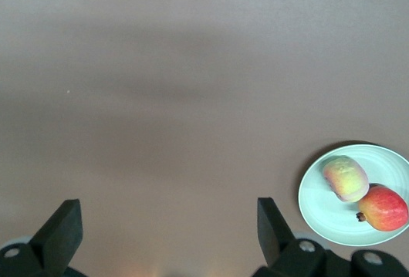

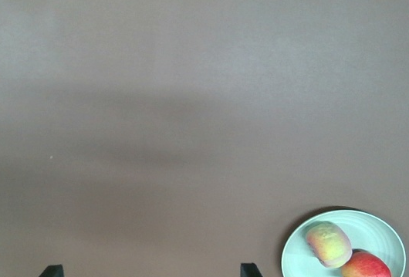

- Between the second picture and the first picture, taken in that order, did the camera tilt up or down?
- Down
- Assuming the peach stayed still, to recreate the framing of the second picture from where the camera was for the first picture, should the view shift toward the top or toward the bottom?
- Toward the top
